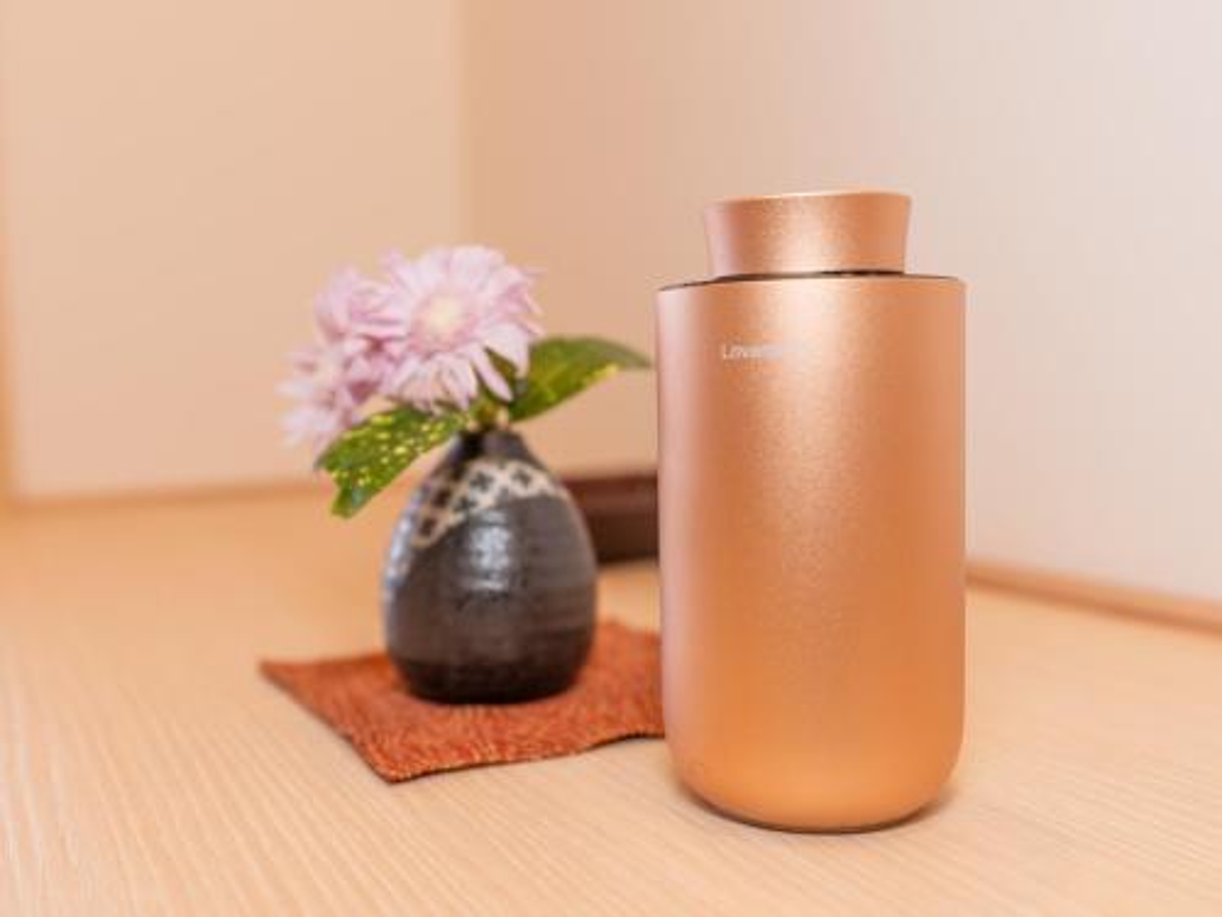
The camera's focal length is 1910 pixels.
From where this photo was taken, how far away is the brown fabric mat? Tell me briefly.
The camera depth at the brown fabric mat is 64.3cm.
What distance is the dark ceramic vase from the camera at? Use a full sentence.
The estimated depth of the dark ceramic vase from the camera is 66.4cm.
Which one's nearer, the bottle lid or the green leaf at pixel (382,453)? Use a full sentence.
Depth-wise, of the bottle lid and the green leaf at pixel (382,453), the nearer is the bottle lid.
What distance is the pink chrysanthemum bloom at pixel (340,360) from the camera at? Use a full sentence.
The camera is separated from the pink chrysanthemum bloom at pixel (340,360) by 66.2cm.
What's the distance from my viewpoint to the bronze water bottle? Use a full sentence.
The camera is separated from the bronze water bottle by 52.7cm.
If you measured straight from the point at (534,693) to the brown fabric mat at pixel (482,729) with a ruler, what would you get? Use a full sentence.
The estimated distance from the brown fabric mat at pixel (482,729) to the point at (534,693) is 4.1cm.
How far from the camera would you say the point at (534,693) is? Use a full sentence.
The point at (534,693) has a depth from the camera of 67.9cm.
